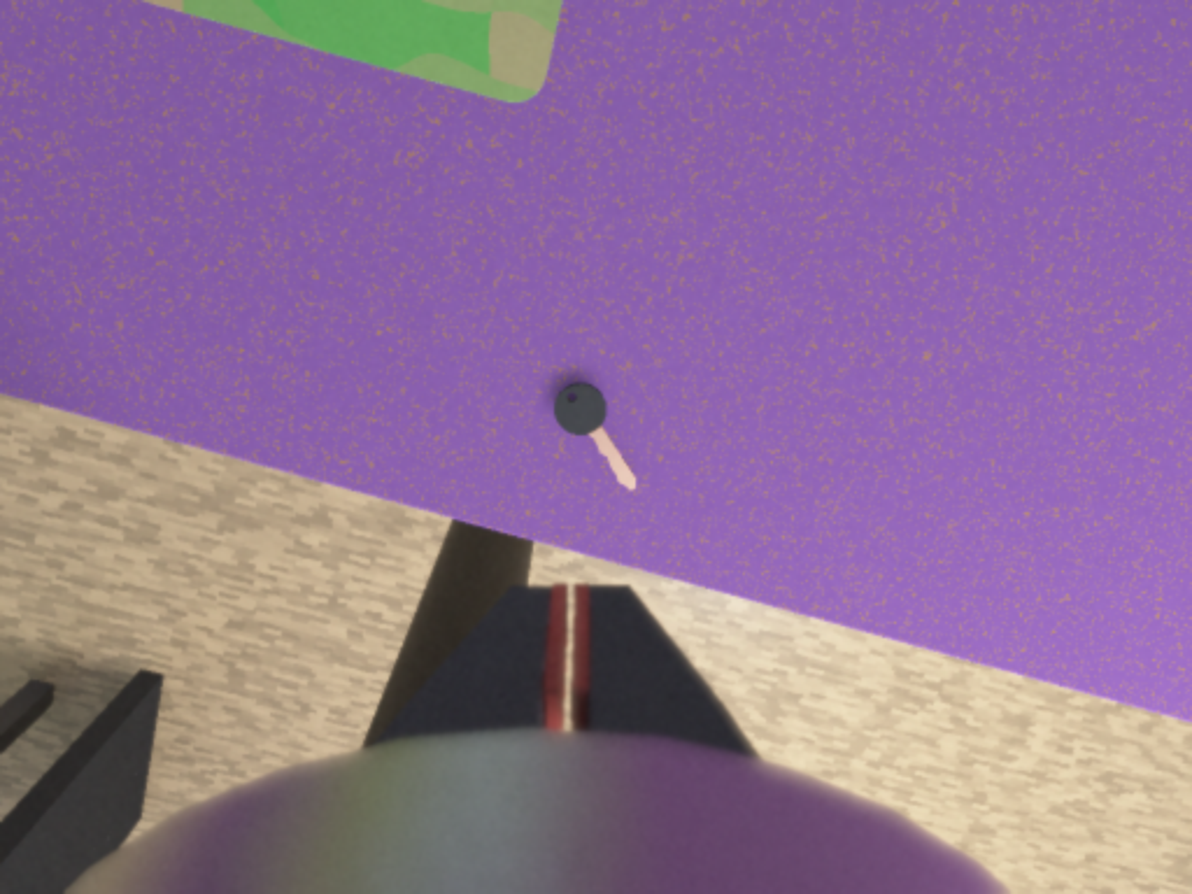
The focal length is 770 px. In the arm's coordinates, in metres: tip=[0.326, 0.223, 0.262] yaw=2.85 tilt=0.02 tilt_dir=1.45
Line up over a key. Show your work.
Key: pixel (590, 422)
Going straight down, the gripper lands at: (579, 356)
Error right in the image ≈ 0.005 m
Error up in the image ≈ -0.027 m
Image right, in the arm's axes = (cos(yaw), sin(yaw)) = (cos(2.85), sin(2.85)) = (-0.958, 0.287)
Image up, in the arm's axes = (-sin(yaw), cos(yaw)) = (-0.287, -0.958)
Move = error right × image right + error up × image up = 0.005 × (-0.958, 0.287) + (-0.027) × (-0.287, -0.958) = (0.003, 0.027) m
Goal = tip + move = (0.326, 0.223) + (0.003, 0.027) = (0.329, 0.250) m
Distance to move = √(0.003² + 0.027²) = 0.027 m
Lined up before the move (within 0.02 m)? 0.027 ≥ 0.02, so no
